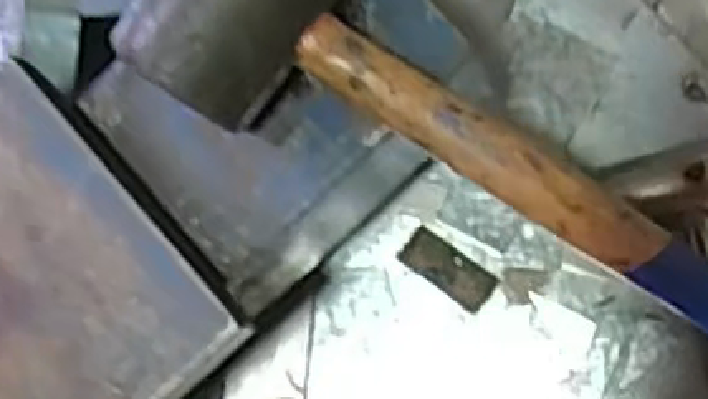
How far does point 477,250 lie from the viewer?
61.9 centimetres

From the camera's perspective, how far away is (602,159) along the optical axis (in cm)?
61.0

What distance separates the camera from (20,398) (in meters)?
0.46

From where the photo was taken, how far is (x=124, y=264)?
460mm

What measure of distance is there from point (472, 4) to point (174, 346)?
0.28 m

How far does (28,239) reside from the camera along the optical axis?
464 mm

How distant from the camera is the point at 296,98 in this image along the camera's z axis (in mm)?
478

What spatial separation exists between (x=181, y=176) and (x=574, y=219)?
16.6cm

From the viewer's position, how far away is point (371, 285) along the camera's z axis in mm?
627

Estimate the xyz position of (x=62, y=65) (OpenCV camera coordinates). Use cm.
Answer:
(-13.7, -6.3, 55.8)

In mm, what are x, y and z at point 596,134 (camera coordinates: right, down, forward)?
(132, -35, 611)

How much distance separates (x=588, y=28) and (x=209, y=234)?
10.28 inches

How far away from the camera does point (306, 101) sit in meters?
0.48

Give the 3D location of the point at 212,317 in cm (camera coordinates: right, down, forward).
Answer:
(-5.4, 4.6, 44.9)

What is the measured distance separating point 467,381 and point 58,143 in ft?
0.86

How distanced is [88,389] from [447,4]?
0.30 metres

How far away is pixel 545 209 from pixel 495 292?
171 millimetres

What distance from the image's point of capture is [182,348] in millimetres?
449
